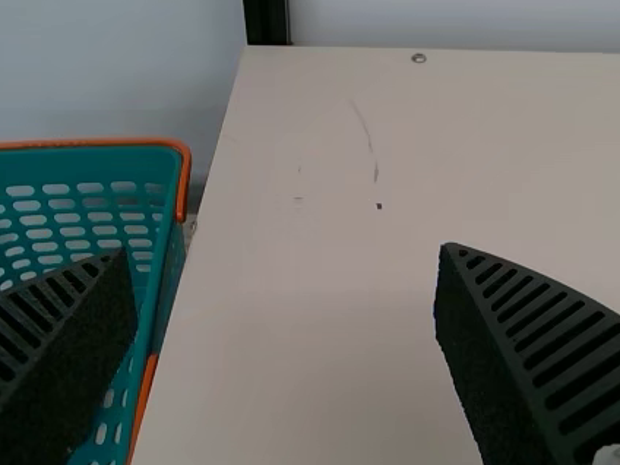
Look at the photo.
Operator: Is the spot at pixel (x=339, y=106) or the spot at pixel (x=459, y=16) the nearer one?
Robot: The closer one is the spot at pixel (x=339, y=106).
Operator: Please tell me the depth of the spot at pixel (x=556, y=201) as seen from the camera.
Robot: About 41 cm from the camera.
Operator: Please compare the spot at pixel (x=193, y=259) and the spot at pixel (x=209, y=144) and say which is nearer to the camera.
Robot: The closer one is the spot at pixel (x=193, y=259).
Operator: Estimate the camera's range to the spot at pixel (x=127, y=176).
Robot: I'd estimate 56 cm.
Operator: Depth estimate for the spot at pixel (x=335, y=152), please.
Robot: Somewhere near 45 cm.
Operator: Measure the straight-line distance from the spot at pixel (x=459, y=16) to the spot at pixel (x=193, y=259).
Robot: Roughly 38 cm in a straight line.
